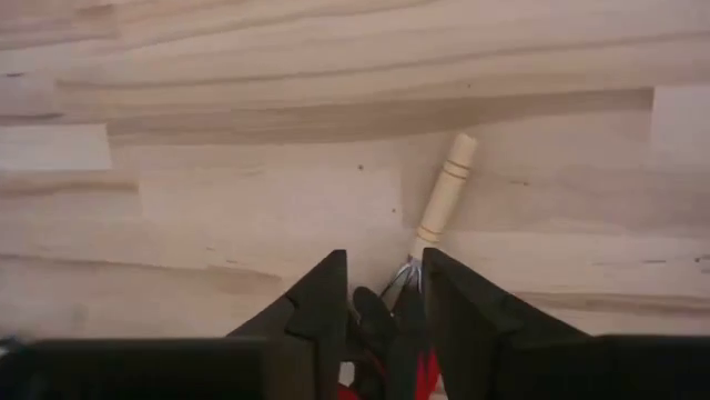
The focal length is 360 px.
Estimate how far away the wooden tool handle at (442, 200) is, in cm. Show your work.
True span ≈ 9.0 cm
Opposite edges: (418, 259), (469, 136)
Apparent span = √((469 − 418)² + (259 − 136)²) = 133 px
Distance = focal length × true span ÷ apparent span = 360 × 9.0 ÷ 133 = 24.4 cm
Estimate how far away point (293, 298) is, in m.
0.072
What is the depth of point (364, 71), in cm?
25.4
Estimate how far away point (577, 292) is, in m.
0.246
